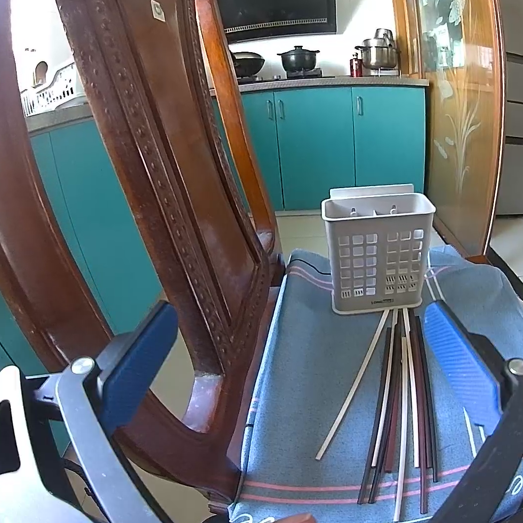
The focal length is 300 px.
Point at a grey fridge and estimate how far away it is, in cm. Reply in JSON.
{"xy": [519, 9], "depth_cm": 104.9}
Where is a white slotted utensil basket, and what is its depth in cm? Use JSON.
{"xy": [379, 229], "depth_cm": 36.1}
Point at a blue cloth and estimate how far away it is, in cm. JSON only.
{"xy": [316, 349], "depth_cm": 35.8}
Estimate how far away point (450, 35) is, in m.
1.09
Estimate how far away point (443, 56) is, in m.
1.22
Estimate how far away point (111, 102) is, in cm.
16.0
